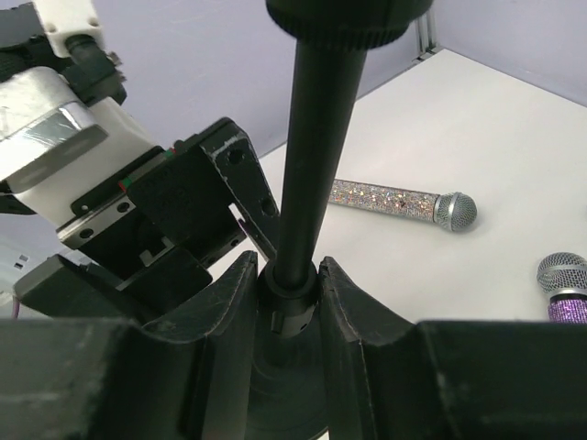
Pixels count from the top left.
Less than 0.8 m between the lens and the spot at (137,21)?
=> yes
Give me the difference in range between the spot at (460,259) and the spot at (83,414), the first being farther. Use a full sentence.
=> Compared with the spot at (83,414), the spot at (460,259) is farther from the lens by 0.422 m.
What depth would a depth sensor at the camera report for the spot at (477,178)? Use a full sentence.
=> The distance between the lens and the spot at (477,178) is 0.520 m.
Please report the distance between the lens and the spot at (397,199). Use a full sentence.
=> The range from the camera to the spot at (397,199) is 0.499 m.
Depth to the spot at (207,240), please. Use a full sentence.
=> The range from the camera to the spot at (207,240) is 0.224 m.
